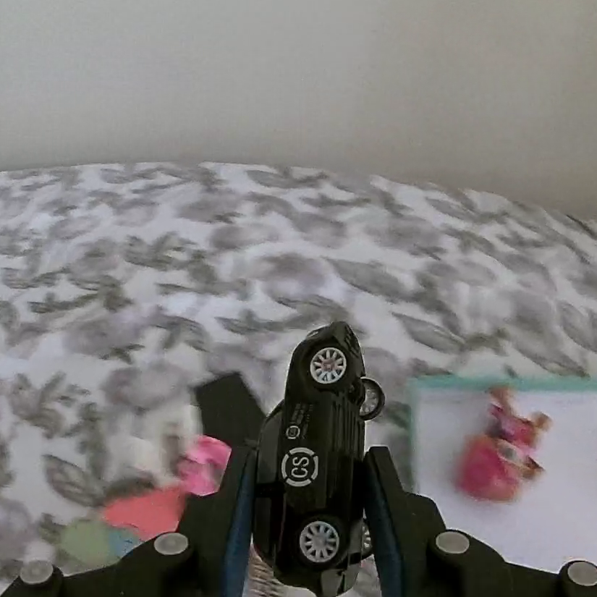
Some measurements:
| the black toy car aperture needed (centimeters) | 2.6 |
